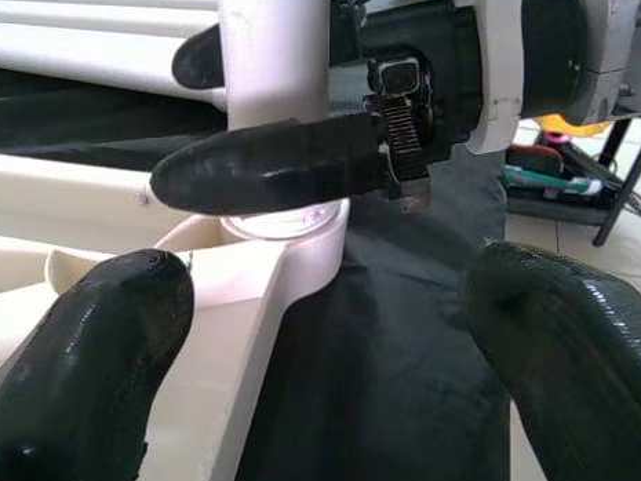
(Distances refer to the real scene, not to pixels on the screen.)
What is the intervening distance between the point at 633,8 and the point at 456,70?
0.05 metres

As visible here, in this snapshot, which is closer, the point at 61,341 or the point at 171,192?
the point at 61,341

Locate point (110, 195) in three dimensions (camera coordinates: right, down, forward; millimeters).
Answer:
(-107, -23, 281)

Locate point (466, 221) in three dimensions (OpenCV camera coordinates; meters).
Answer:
(0.082, -0.011, 0.323)

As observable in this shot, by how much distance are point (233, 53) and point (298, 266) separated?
10.1cm

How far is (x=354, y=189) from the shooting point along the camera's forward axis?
0.17m

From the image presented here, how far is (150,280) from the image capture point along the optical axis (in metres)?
0.08

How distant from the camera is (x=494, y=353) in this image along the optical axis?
0.10 meters

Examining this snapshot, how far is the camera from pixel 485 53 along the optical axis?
0.530ft

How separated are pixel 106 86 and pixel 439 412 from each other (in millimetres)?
333

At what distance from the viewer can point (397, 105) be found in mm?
165

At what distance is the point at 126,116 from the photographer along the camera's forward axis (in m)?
0.39

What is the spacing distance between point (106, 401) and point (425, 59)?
0.445ft

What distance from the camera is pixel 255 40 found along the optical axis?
0.18 metres

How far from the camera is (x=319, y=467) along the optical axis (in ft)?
0.71

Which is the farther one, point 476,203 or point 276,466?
point 476,203

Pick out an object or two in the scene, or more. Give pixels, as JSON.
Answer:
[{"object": "socket ring", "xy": [280, 223]}]

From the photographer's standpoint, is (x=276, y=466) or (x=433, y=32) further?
(x=276, y=466)
